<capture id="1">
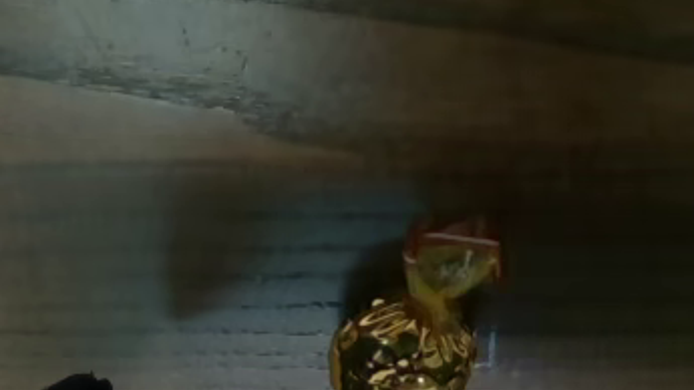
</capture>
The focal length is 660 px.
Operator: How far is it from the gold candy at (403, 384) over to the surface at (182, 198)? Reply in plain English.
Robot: Going straight from the gold candy at (403, 384) to the surface at (182, 198) covers 45 millimeters.
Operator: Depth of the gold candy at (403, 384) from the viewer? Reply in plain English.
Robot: The gold candy at (403, 384) is at a depth of 100 millimeters.
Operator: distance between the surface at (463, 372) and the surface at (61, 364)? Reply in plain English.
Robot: The Euclidean distance from the surface at (463, 372) to the surface at (61, 364) measures 71 millimeters.
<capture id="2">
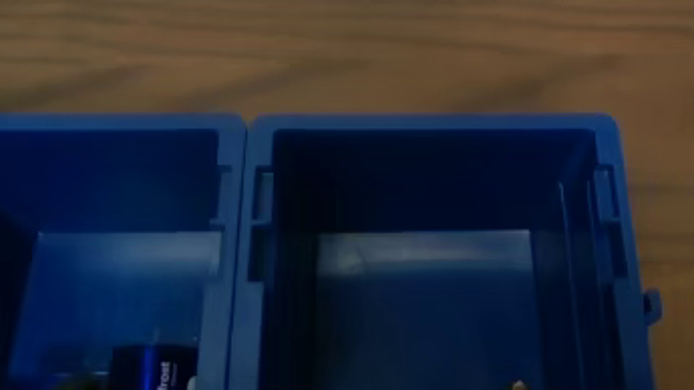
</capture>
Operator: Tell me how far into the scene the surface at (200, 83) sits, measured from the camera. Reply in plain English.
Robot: From the viewpoint of this photo, the surface at (200, 83) is 280 millimeters away.
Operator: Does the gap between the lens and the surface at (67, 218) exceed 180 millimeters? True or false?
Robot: true
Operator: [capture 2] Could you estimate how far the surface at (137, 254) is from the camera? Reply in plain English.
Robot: The scene depth at the surface at (137, 254) is 249 millimeters.
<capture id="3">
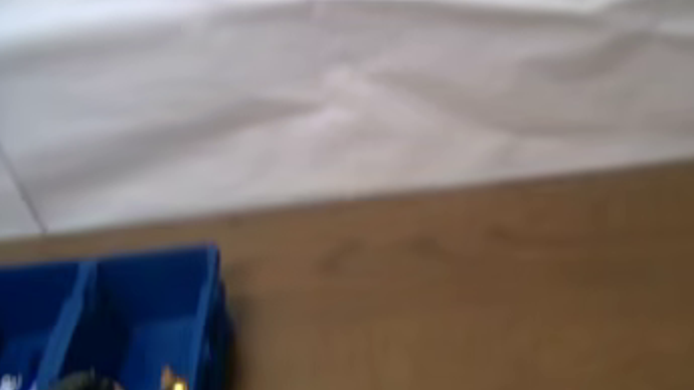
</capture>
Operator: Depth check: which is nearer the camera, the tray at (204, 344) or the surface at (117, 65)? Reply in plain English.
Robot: Comparing the tray at (204, 344) with the surface at (117, 65), the nearer to the camera is the tray at (204, 344).
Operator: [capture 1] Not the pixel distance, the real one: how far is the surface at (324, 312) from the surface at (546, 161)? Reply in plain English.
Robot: In the real scene, the surface at (324, 312) and the surface at (546, 161) are separated by 45 millimeters, point to point.
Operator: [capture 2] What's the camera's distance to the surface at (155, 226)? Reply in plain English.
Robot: In camera coordinates, the surface at (155, 226) has a depth of 245 millimeters.
